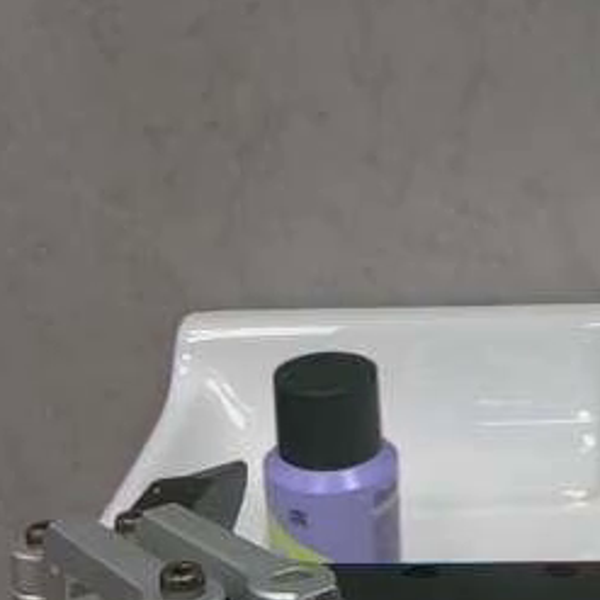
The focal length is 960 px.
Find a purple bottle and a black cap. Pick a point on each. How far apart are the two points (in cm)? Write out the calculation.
Purple bottle: pixel (331, 467), depth ≈ 29.9 cm
Black cap: pixel (326, 392), depth ≈ 29.7 cm
Offset across the image ≈ 2.4 cm
Depth offset = 29.9 - 29.7 = 0.2 cm
Total distance = sqrt(offset across the image^2 + depth offset^2) = sqrt(2.4^2 + 0.2^2) = 2.4 cm
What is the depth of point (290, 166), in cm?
48.2
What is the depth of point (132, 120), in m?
0.476
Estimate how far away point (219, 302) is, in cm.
50.6
